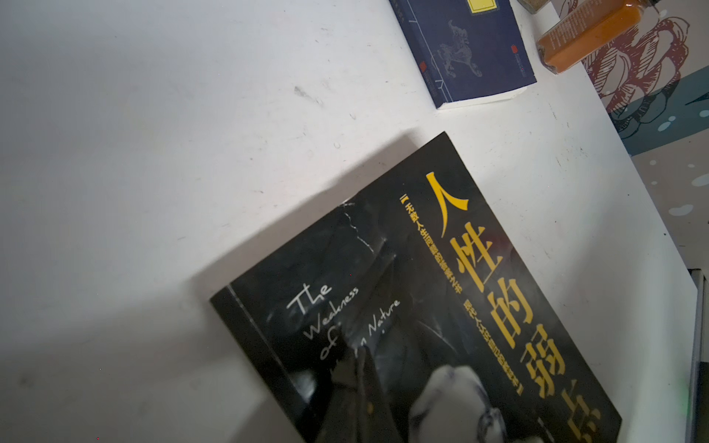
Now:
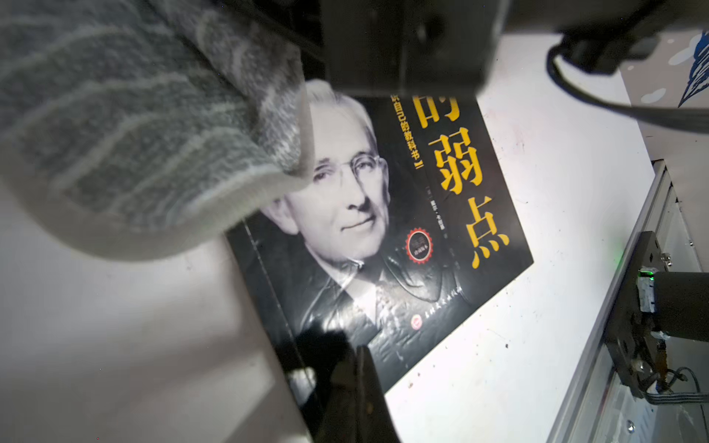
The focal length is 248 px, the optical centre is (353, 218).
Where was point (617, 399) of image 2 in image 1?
out of view
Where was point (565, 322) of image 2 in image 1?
out of view
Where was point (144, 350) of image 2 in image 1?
out of view
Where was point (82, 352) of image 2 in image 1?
out of view
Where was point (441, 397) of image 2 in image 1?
out of view
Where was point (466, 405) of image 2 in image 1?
out of view
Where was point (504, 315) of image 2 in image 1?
out of view
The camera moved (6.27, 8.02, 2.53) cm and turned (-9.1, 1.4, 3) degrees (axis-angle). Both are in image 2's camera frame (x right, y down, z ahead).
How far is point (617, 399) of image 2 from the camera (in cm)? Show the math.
Same point in image 1: out of view, so can't triangulate
Depth by eye ≈ 23.6 cm
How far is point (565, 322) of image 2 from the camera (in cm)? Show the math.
Same point in image 1: out of view, so can't triangulate
Depth by eye ≈ 21.1 cm
